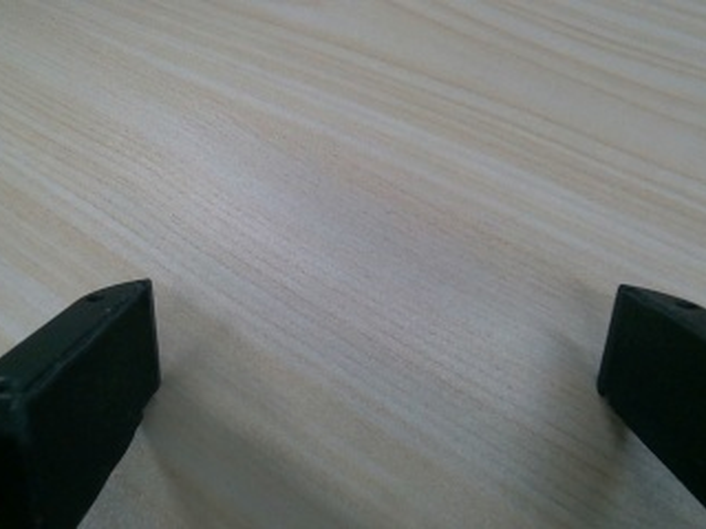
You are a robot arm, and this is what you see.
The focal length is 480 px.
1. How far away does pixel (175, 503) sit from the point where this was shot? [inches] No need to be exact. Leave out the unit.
4
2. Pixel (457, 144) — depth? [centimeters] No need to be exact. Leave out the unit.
13
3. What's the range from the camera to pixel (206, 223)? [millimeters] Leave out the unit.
118
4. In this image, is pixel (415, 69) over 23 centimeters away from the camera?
No.
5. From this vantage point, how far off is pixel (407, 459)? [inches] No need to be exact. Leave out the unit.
4
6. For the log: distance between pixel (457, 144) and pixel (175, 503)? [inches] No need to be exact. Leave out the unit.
4
